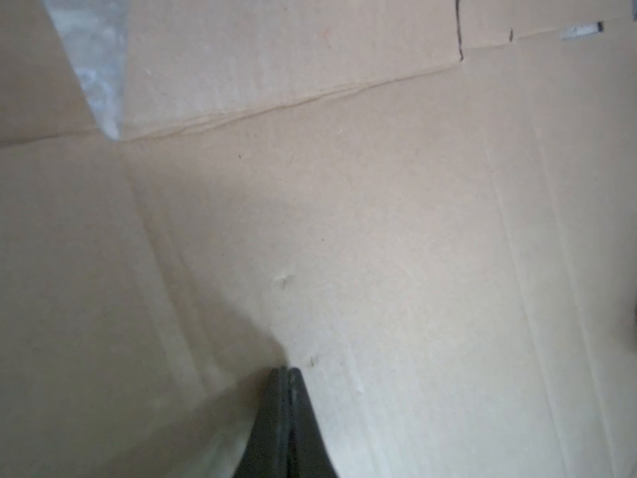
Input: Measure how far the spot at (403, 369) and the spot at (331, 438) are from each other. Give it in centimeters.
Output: roughly 3.8 centimeters
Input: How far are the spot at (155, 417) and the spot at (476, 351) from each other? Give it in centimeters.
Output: roughly 13.4 centimeters
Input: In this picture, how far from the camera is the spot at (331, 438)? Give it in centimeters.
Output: roughly 10.0 centimeters
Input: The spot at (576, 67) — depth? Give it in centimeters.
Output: roughly 17.5 centimeters
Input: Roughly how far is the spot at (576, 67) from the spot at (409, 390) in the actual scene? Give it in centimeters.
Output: roughly 19.8 centimeters
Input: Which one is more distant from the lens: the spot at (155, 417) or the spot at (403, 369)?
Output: the spot at (403, 369)
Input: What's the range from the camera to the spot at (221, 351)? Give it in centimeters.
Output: roughly 8.1 centimeters
